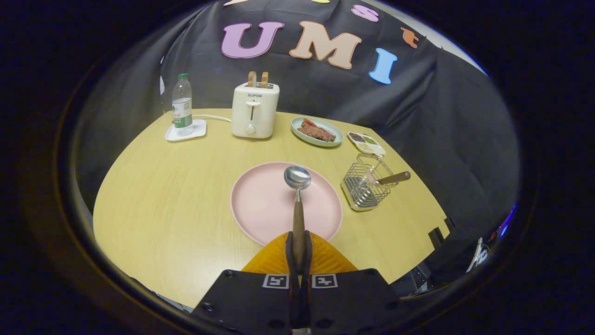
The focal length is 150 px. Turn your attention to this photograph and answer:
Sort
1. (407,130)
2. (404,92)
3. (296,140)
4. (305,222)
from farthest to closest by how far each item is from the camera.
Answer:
(407,130), (404,92), (296,140), (305,222)

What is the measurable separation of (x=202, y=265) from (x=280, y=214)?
0.178 m

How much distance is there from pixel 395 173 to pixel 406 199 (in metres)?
0.150

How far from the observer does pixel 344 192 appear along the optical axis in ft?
1.168

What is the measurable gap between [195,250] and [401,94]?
3.877 ft

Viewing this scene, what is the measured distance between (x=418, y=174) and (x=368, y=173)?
33.57 inches

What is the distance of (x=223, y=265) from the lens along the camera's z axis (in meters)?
0.167

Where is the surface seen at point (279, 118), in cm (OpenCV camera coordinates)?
(-8.7, -26.3, 59.3)

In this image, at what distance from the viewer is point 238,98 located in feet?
1.057

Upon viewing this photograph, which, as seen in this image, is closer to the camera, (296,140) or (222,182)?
(222,182)

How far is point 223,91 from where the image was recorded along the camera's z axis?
0.584 metres

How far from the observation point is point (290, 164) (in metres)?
0.337

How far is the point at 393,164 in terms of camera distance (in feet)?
1.825

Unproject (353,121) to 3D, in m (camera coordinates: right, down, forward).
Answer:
(0.312, -0.355, 0.808)

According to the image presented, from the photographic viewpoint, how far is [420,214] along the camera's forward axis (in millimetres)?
354

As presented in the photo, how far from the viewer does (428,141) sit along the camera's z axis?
702 mm

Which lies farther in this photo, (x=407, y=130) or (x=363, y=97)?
(x=407, y=130)

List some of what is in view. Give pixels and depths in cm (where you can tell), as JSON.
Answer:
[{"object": "wooden handle", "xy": [394, 178], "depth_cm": 20.2}, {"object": "table", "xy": [163, 186]}, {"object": "toaster", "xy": [254, 110], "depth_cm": 35.1}, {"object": "small condiment dish", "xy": [366, 144], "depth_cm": 59.4}, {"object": "spoon", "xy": [298, 204]}, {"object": "pink plate", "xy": [261, 204], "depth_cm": 26.7}]
